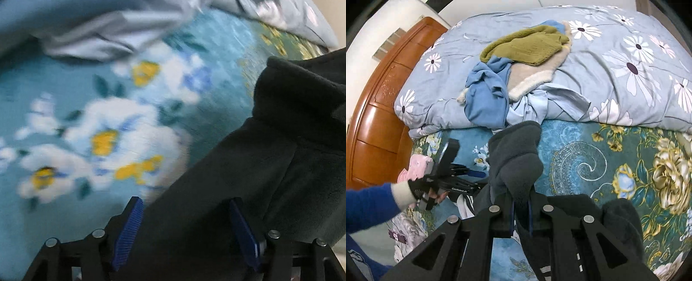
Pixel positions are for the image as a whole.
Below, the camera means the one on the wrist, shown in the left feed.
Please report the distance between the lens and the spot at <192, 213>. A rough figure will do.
About 11 centimetres.
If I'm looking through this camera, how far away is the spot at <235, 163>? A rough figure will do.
About 12 centimetres.
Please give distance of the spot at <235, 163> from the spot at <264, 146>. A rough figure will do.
About 3 centimetres.
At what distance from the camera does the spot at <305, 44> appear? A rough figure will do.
About 35 centimetres.
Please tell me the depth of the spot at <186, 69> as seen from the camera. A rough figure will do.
About 17 centimetres.
